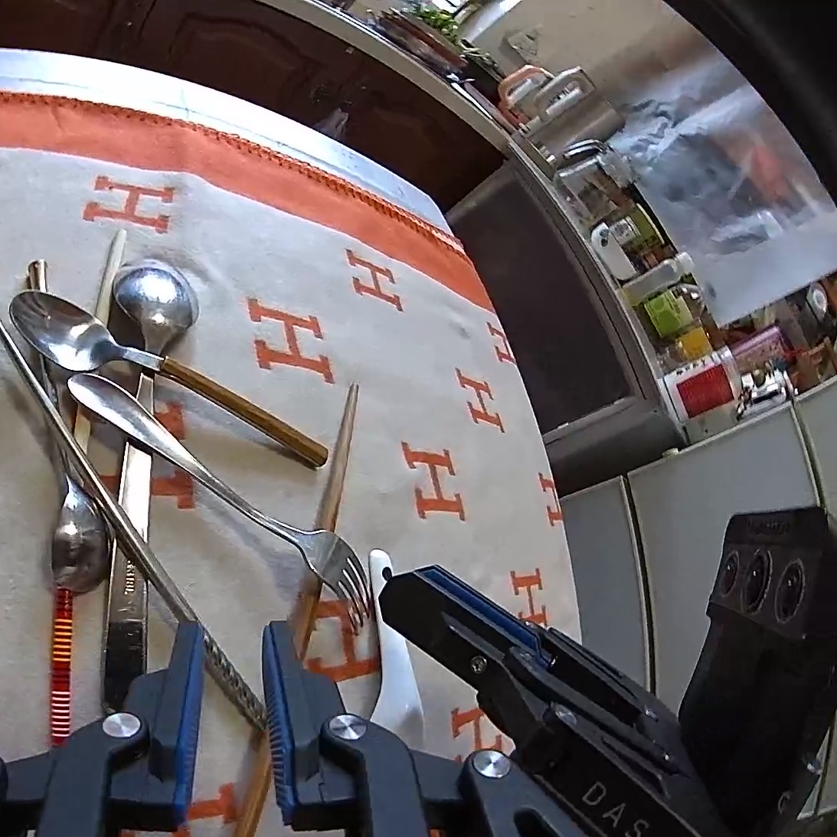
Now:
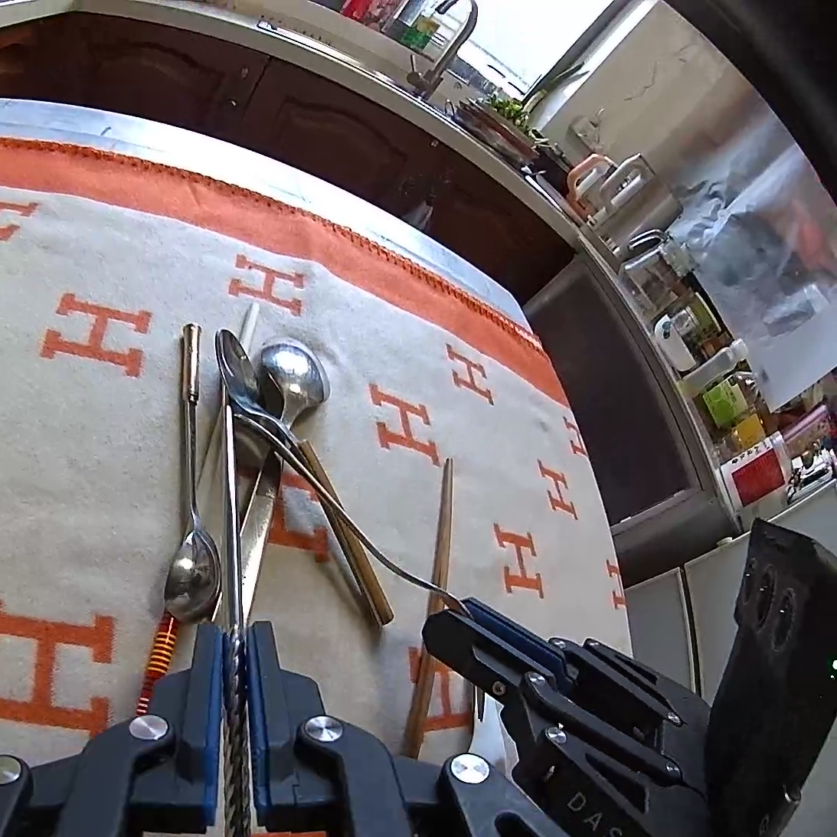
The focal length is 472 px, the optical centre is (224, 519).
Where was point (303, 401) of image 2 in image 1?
[168, 330]
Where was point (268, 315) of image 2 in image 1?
[131, 237]
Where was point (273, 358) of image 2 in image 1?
[136, 285]
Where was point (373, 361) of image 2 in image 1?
[254, 273]
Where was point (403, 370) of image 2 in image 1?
[291, 280]
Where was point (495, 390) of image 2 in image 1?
[406, 296]
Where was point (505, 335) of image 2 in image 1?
[419, 237]
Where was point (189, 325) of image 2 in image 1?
[34, 263]
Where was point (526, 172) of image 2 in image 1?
[453, 80]
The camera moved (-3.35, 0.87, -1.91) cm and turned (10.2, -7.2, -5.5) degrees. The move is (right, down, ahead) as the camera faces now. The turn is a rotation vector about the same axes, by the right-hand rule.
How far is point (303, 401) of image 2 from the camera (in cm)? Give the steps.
In image 1: (168, 330)
Lens distortion: too large to triangulate
Depth ≈ 21.7 cm
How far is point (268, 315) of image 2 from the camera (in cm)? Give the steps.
In image 1: (131, 237)
Lens distortion: too large to triangulate
Depth ≈ 24.9 cm
